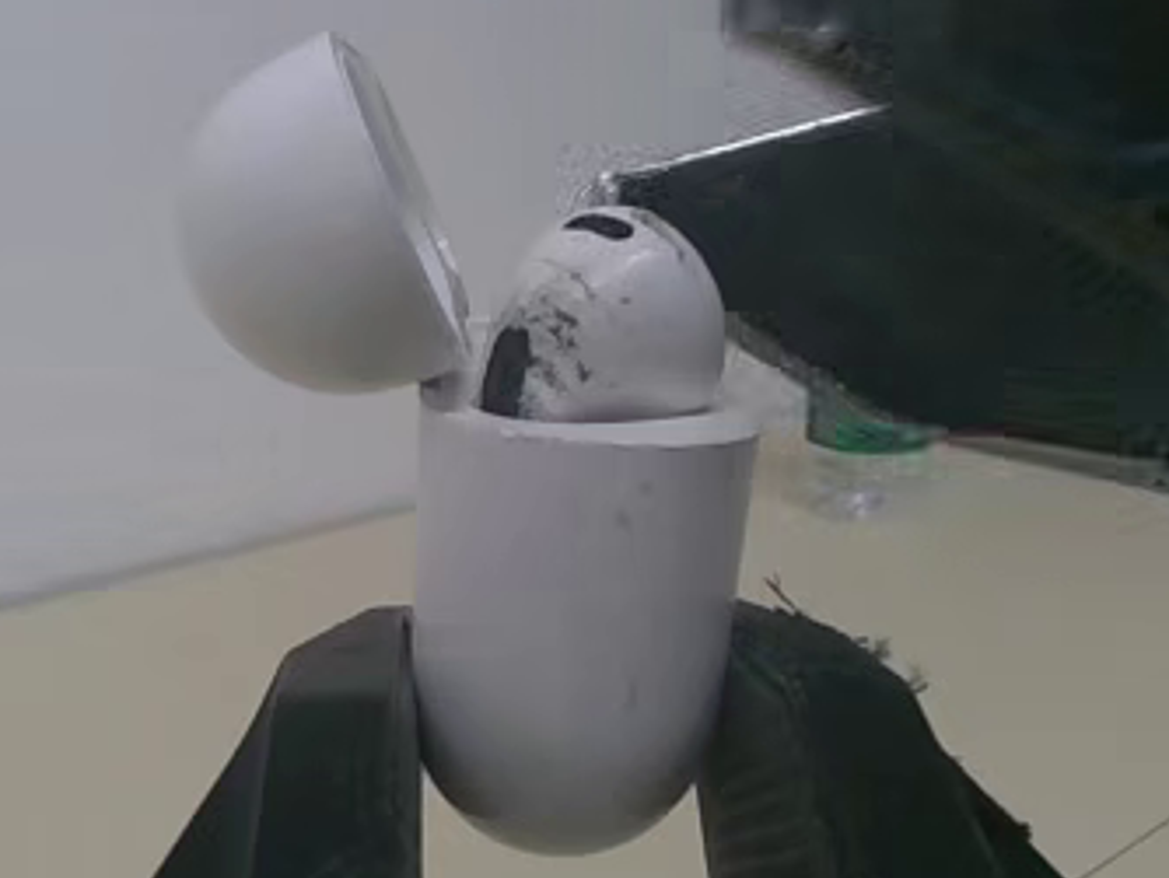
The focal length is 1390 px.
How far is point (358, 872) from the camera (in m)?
0.067
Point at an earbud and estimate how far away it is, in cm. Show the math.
Position in the image: (610, 323)
Edges: (502, 314), (722, 314)
Size in pixels = 722 - 502 = 220 px
Physical size ≈ 1.3 cm
Distance from the camera = focal length * physical size / size in pixels = 1390 * 1.3 / 220 = 8.2 cm
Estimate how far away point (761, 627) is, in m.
0.085
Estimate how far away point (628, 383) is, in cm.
7.9
